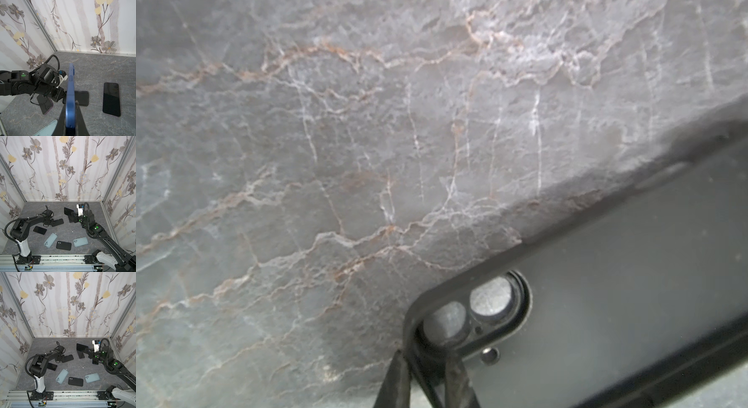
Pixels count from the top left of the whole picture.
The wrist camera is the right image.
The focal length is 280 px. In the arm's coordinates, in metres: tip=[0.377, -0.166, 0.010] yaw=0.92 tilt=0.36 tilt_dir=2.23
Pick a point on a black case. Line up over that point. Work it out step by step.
Black case: pixel (649, 294)
Going straight down, the gripper lands at: (424, 355)
Offset right in the picture ≈ 0.082 m
Offset up in the picture ≈ 0.017 m
Picture right, in the arm's axes = (cos(yaw), sin(yaw)) = (cos(0.92), sin(0.92)) = (0.606, 0.796)
Picture up, in the arm's axes = (-sin(yaw), cos(yaw)) = (-0.796, 0.606)
Move = offset right · picture right + offset up · picture up = 0.082 · (0.606, 0.796) + 0.017 · (-0.796, 0.606) = (0.036, 0.076) m
Goal = tip + move = (0.377, -0.166) + (0.036, 0.076) = (0.413, -0.090) m
Distance to move = √(0.036² + 0.076²) = 0.084 m
Lined up before moving (within 0.02 m)? 0.084 ≥ 0.02, so no
